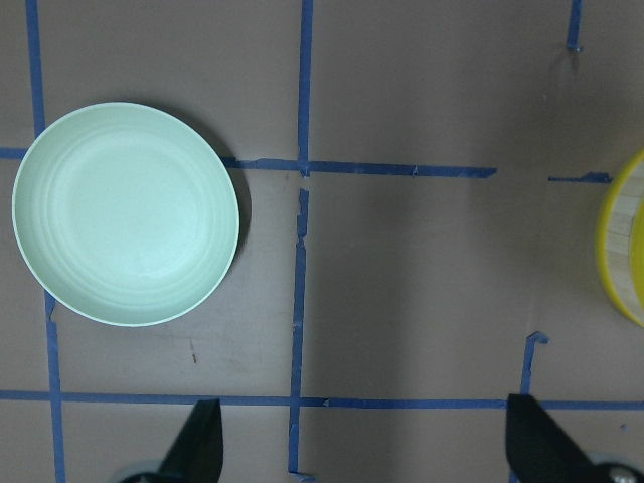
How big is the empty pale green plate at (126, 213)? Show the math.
Real span ≈ 20.1 cm
Opposite edges: (12, 214), (238, 214)
Span in pixels = 238 - 12 = 226 px
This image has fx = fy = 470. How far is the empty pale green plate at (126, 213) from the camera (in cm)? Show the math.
Depth = focal length × real span / span in pixels = 470 × 20.1 / 226 = 41.8 cm
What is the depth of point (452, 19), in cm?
42.4
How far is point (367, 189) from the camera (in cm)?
45.0
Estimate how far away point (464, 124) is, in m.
0.442
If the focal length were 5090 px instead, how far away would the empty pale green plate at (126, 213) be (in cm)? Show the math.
Depth = focal length × real span / span in pixels = 5090 × 20.1 / 226 = 452.7 cm
